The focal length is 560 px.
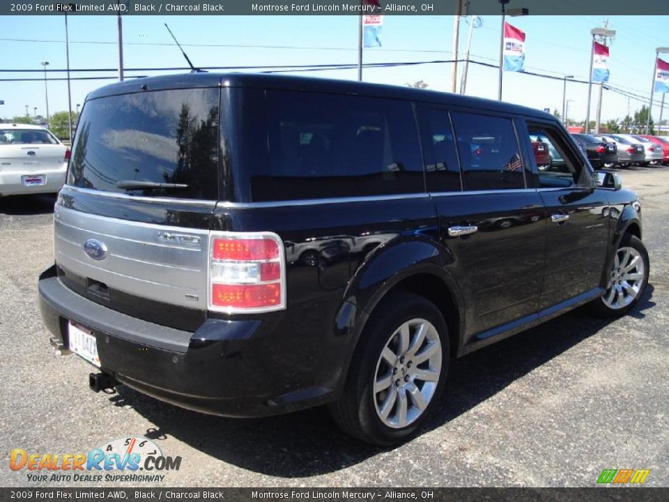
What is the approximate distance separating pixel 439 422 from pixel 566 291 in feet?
5.60

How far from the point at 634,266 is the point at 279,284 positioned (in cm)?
431

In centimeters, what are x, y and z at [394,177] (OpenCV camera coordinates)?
(32, -39, 296)

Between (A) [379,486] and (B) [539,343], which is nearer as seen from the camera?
(A) [379,486]

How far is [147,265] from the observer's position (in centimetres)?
254

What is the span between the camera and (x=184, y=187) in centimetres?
249

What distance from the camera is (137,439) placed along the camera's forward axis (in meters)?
3.03

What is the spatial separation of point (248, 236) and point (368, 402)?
1.10 m

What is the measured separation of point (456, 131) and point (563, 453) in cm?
190

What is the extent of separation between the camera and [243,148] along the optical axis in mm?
2357

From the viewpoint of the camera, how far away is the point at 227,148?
236cm

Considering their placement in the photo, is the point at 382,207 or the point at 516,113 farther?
the point at 516,113

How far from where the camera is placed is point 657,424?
3270mm

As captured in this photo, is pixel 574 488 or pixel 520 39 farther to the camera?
pixel 520 39

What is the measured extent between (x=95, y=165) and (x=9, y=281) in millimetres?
3717

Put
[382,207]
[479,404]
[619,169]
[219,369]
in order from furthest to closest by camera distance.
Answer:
[619,169] → [479,404] → [382,207] → [219,369]

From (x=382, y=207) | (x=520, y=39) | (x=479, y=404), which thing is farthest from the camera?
(x=520, y=39)

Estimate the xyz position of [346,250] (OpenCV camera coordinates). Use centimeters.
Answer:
(6, 0, 259)

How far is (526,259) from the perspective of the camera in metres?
3.74

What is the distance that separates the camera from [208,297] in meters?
2.35

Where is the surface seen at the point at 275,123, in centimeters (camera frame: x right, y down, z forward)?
(-26, -56, 247)

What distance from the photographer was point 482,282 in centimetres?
340

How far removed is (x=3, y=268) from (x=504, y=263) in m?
5.76
